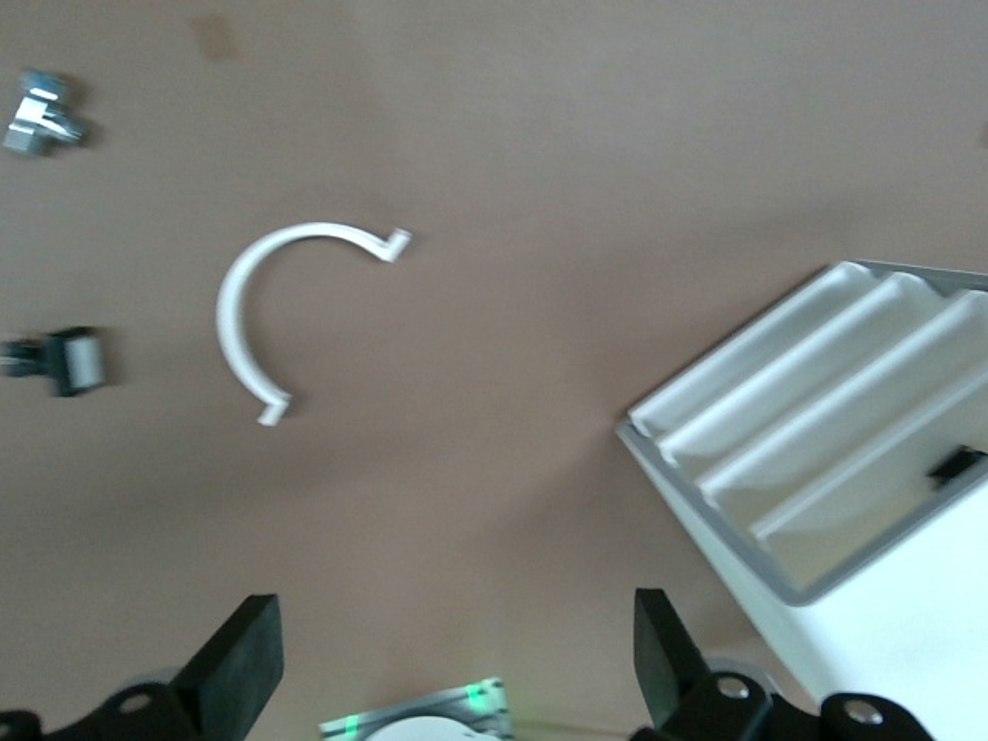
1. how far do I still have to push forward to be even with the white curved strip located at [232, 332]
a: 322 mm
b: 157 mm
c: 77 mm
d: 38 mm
a: 322 mm
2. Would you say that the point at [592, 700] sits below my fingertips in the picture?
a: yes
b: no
a: yes
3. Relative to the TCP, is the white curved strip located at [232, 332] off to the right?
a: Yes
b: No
b: No
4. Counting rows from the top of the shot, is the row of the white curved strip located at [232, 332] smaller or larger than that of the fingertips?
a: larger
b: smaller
b: smaller
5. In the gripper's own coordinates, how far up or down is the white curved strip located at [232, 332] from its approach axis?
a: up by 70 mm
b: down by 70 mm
a: up by 70 mm
